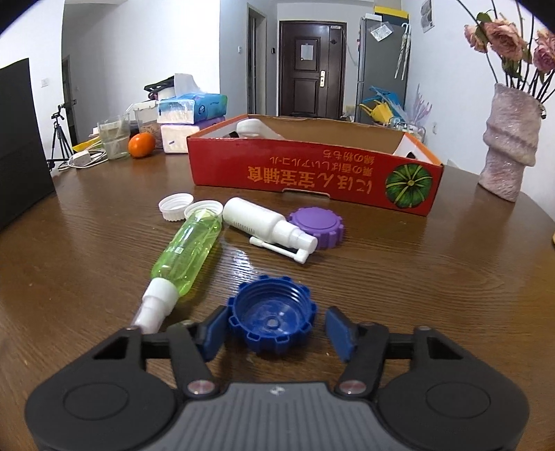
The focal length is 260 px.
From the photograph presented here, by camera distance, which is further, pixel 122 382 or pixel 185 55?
pixel 185 55

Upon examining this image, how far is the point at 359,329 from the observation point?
0.316 ft

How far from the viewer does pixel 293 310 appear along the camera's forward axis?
148mm

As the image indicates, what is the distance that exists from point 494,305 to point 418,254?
95 millimetres

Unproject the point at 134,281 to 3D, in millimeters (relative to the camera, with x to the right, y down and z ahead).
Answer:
(-123, 27, 195)

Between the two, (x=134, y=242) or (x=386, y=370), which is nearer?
(x=386, y=370)

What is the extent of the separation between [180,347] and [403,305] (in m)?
0.17

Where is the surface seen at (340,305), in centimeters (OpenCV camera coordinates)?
(4.5, 4.0, 18.1)

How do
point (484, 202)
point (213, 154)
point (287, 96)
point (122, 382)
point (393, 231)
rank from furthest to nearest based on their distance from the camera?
1. point (287, 96)
2. point (484, 202)
3. point (213, 154)
4. point (393, 231)
5. point (122, 382)

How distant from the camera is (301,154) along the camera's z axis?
0.938 ft

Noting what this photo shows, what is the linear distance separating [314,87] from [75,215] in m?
4.68

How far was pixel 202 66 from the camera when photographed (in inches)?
85.71

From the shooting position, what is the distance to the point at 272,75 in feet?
12.17

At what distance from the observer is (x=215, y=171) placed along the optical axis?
0.33 meters

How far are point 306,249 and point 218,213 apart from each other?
4.08 inches

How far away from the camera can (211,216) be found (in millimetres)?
224

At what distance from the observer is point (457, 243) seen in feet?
0.81

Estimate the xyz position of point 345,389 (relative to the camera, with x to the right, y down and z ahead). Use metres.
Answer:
(0.017, 0.035, 0.056)

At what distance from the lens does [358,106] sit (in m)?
2.44

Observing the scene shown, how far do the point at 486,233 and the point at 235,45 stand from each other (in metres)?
3.26

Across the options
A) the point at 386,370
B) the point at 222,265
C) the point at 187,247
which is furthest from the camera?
the point at 222,265

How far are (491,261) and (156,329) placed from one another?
33.0 cm

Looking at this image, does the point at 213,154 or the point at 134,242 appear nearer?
the point at 134,242
